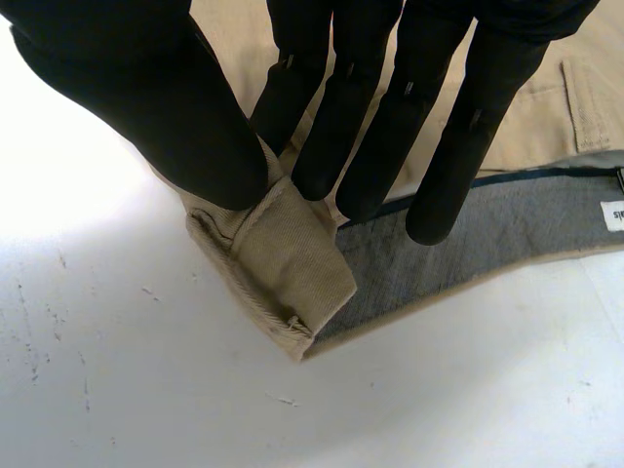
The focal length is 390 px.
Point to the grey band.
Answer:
(508,230)

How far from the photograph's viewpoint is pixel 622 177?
0.766 ft
